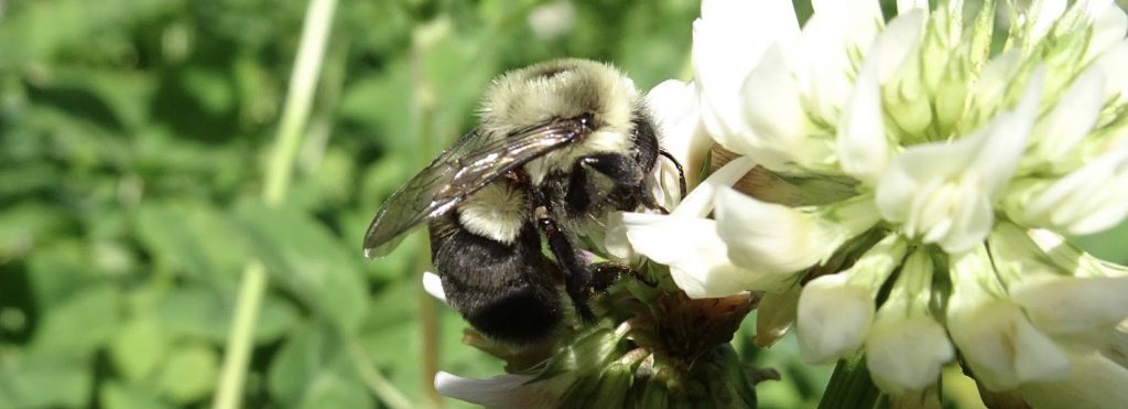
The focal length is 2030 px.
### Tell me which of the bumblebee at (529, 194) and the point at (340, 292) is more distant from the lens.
point at (340, 292)

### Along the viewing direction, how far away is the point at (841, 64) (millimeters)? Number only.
85

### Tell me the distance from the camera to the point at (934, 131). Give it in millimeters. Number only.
85

